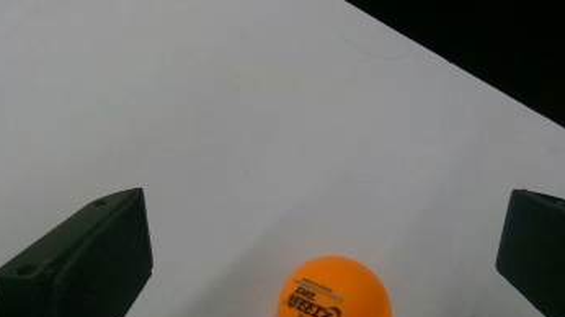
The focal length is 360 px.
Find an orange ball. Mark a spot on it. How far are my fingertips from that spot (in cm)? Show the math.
Where the fingertips would meet: pixel (317, 202), depth ≈ 11.2 cm
Orange ball: pixel (335, 306), depth ≈ 11.0 cm
Ahead = object depth − fingertip depth = 11.0 − 11.2 = -0.2 cm
Right of the fingertips ≈ 0.6 cm
Down from the fingertips ≈ 3.2 cm
Distance = √(ahead² + right² + down²) = √((-0.2)² + 0.6² + 3.2²) = 3.3 cm
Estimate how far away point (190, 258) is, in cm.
14.8
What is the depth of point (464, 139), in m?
0.222
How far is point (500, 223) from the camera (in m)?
0.190
